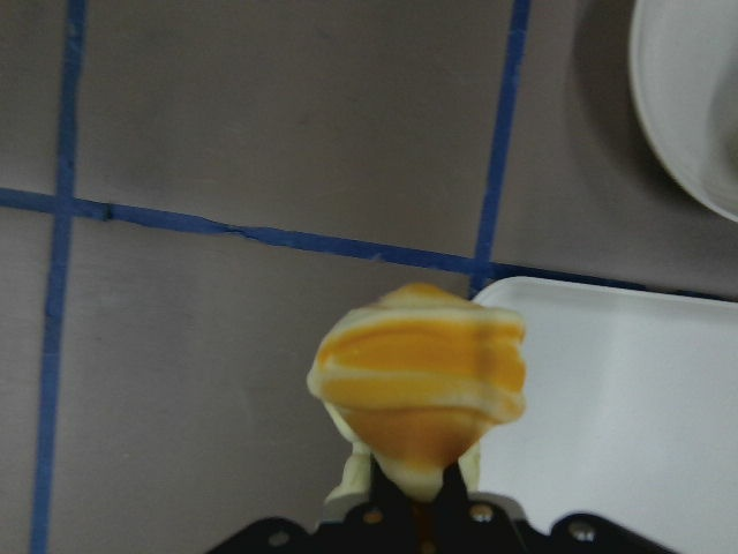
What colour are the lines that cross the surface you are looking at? Dark blue
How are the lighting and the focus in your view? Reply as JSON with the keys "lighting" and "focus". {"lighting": "dim", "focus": "soft and somewhat blurry"}
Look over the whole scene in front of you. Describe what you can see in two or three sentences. A blurry item with orange and cream stripes is at my gripper, above a grey-brown surface marked with lines of blue tape. A white, flat dish with a rounded corner is at the lower right, and part of a round white dish is at the upper right.
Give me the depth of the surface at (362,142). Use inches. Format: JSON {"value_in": 12.2}
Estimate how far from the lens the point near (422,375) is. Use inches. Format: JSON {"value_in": 5.0}
